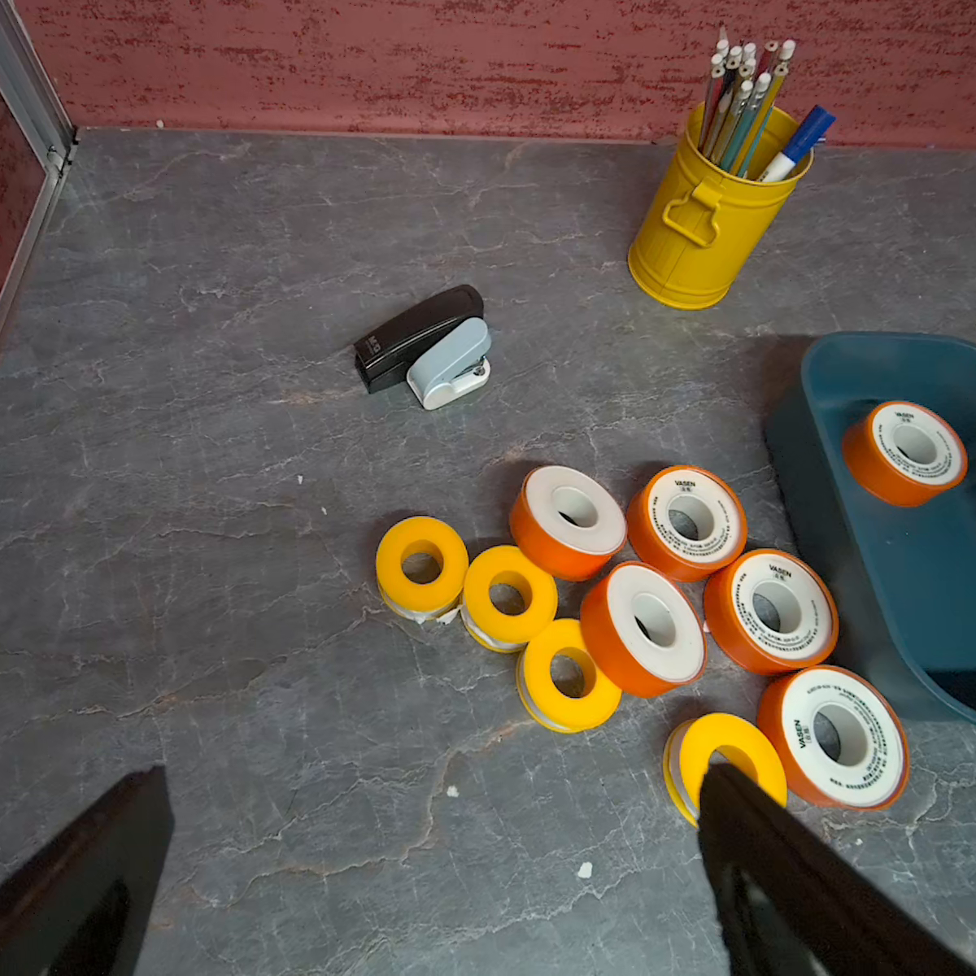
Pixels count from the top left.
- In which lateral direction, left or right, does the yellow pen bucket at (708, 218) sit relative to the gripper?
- right
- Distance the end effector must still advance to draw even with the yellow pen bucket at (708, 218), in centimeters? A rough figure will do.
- 38 centimeters
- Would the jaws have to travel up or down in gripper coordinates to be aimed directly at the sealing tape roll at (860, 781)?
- down
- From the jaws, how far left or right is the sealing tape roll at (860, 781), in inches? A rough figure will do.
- 9 inches right
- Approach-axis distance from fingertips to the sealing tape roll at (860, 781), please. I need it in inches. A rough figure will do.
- 5 inches
